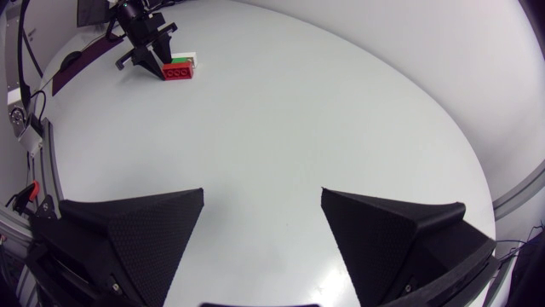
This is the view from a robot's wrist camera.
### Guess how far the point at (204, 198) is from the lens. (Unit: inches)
9.6

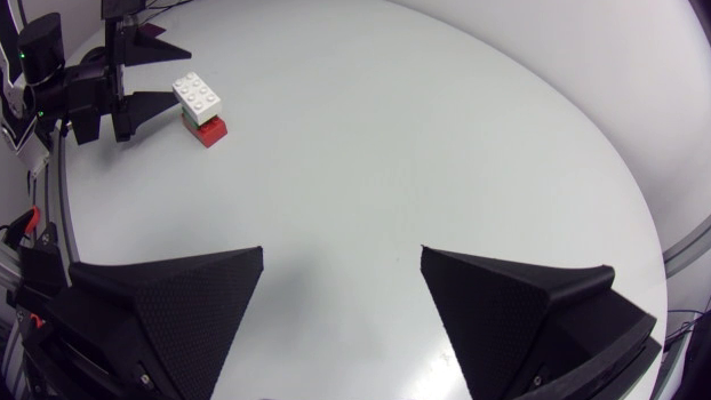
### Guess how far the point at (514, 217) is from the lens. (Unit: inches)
10.1

